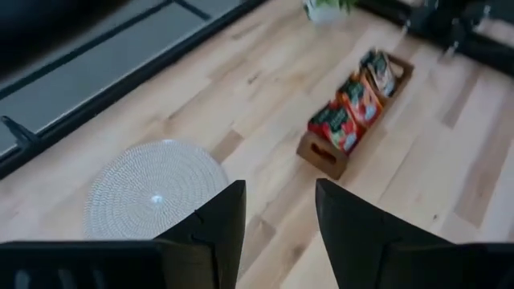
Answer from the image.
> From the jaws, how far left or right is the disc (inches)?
left by 5.9 inches
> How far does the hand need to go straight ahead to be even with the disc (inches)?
9.8 inches
